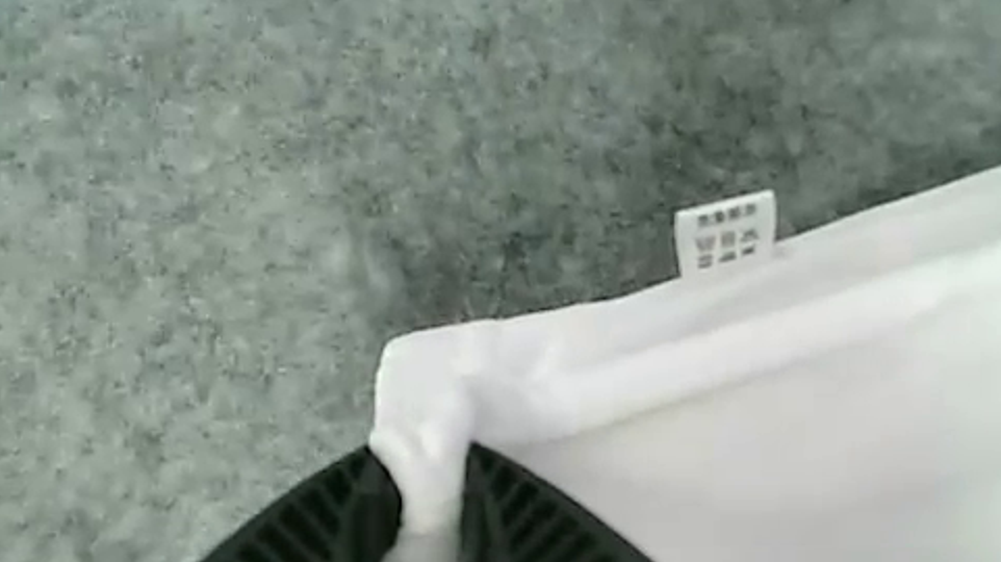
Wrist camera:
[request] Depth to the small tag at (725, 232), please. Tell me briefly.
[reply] In this image, the depth of the small tag at (725, 232) is roughly 14.6 cm.
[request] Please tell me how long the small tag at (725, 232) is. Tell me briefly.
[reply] The estimate for the length of the small tag at (725, 232) is 1.5 cm.
